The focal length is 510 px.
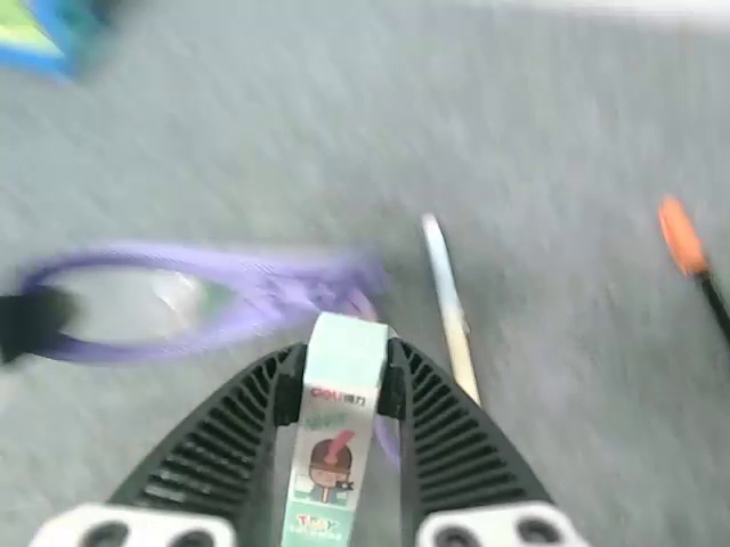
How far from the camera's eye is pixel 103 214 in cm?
48.0

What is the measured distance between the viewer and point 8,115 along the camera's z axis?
56.8cm

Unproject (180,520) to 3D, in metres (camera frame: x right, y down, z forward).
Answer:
(-0.028, 0.035, 0.073)

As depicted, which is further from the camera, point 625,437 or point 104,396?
point 104,396

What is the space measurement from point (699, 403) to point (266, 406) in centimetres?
30.9

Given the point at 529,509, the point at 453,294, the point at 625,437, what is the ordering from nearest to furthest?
the point at 529,509, the point at 625,437, the point at 453,294

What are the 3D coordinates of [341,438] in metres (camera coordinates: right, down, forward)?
(-0.009, 0.041, 0.127)

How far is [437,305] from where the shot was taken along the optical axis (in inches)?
14.83

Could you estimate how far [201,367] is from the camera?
1.294 ft

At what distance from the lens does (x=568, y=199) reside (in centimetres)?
39.0

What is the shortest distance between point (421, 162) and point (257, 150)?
15.4 cm

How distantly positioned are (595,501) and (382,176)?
28.2cm

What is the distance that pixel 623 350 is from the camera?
33.8 cm

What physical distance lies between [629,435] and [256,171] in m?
0.358

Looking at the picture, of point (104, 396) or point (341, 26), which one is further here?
point (341, 26)

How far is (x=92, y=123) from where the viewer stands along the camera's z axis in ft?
1.748

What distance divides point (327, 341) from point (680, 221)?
33.0cm

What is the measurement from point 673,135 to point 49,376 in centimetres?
52.9

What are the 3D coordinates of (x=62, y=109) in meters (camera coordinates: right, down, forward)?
(-0.336, -0.176, 0.551)

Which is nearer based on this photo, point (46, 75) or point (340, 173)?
point (340, 173)

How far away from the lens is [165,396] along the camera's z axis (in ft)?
1.280

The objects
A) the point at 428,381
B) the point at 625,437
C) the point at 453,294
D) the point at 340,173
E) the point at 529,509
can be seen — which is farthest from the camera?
the point at 340,173

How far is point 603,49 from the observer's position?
440 millimetres
